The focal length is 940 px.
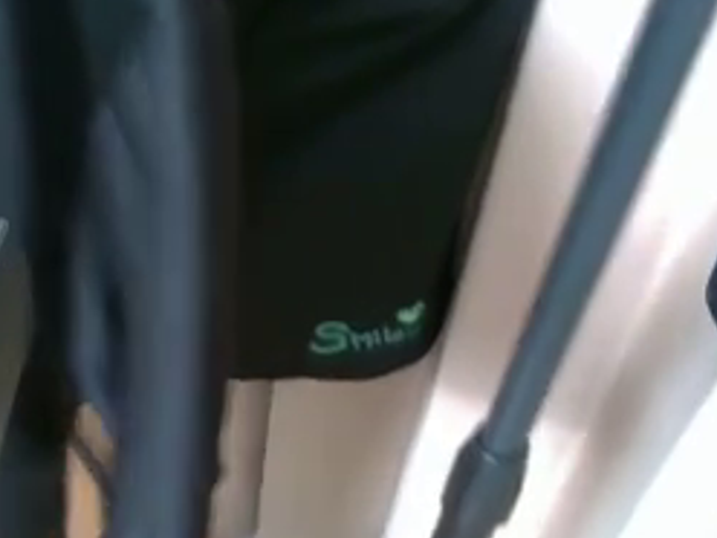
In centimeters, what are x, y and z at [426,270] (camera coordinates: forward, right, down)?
(61.9, 4.3, 0.2)

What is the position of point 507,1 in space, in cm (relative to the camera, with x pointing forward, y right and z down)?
(48.6, 7.5, -13.6)

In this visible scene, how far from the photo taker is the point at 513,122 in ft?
1.770

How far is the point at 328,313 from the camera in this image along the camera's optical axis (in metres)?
0.637

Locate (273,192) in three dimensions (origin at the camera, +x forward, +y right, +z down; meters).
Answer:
(0.555, -0.052, -0.045)

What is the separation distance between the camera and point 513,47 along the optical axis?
1.665ft

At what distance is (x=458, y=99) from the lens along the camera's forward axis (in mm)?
525

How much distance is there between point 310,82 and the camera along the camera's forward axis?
50.9 centimetres

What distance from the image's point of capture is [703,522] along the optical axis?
1.848 feet

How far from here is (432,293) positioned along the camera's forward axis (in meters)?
0.638

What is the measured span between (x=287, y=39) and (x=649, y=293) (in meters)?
0.262

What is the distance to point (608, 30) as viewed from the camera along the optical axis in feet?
1.603

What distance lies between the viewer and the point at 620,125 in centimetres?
28.6
